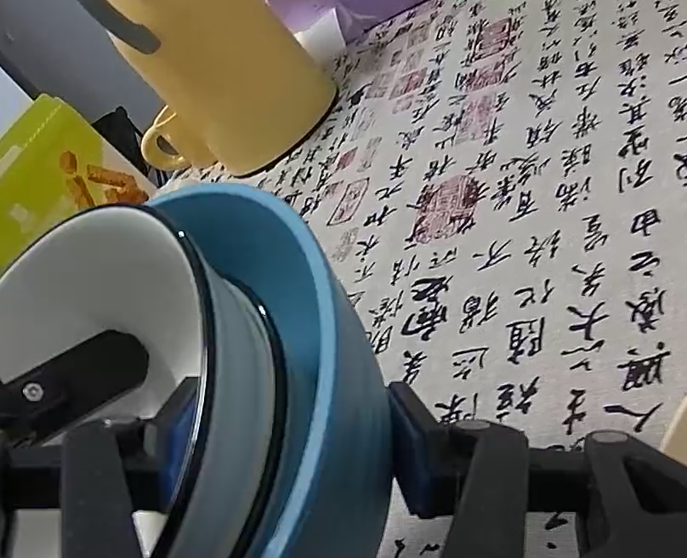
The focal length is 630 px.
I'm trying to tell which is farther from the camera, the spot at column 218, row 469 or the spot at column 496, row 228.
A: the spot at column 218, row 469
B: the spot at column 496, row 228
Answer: B
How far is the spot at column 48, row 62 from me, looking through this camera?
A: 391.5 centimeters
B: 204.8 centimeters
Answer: A
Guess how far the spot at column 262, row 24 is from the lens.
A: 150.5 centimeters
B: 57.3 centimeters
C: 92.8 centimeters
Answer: B
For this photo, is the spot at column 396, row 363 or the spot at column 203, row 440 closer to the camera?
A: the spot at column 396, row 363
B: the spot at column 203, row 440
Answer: B
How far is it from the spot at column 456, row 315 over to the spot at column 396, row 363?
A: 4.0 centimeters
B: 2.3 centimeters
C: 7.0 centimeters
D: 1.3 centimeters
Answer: A
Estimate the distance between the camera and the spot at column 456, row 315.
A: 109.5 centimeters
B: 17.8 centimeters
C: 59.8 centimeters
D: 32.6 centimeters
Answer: D
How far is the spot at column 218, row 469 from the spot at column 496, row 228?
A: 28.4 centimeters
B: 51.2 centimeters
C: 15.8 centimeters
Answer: A
